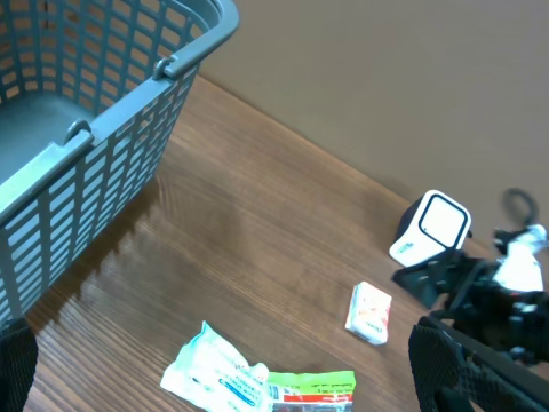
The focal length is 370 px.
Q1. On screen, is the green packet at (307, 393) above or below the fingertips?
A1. below

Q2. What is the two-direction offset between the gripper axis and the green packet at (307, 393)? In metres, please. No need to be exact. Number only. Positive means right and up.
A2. [0.09, -0.31]

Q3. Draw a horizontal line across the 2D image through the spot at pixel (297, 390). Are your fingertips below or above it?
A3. above

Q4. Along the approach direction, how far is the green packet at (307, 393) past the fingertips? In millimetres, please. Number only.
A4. 217

